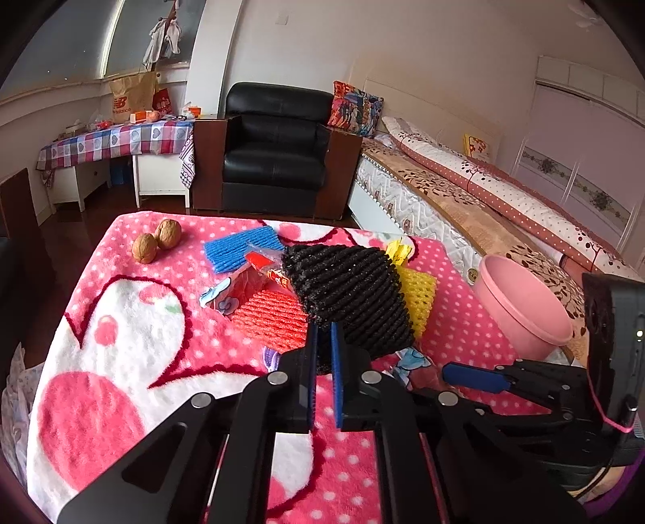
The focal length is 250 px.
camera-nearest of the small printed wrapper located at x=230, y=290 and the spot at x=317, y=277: spot at x=317, y=277
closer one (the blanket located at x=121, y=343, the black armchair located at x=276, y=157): blanket
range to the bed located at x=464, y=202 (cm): 74.0
